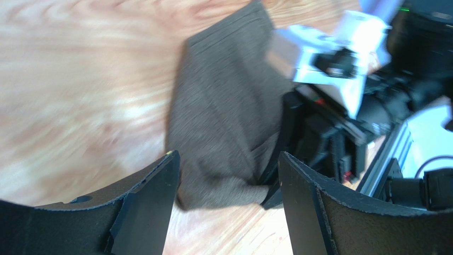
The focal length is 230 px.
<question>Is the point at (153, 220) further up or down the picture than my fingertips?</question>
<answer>Down.</answer>
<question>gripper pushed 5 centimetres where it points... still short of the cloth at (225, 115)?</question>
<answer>Yes.</answer>
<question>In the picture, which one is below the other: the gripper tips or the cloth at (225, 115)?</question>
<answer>The gripper tips.</answer>
